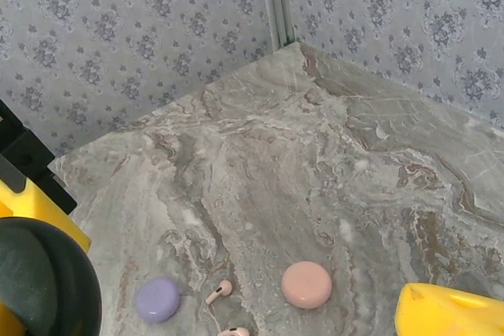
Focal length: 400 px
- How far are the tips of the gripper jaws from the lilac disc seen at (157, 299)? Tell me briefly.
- Measured at the fingertips, my distance to the lilac disc seen at (157, 299) is 356 mm.
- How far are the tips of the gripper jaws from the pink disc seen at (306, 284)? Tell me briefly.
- Measured at the fingertips, my distance to the pink disc seen at (306, 284) is 329 mm.
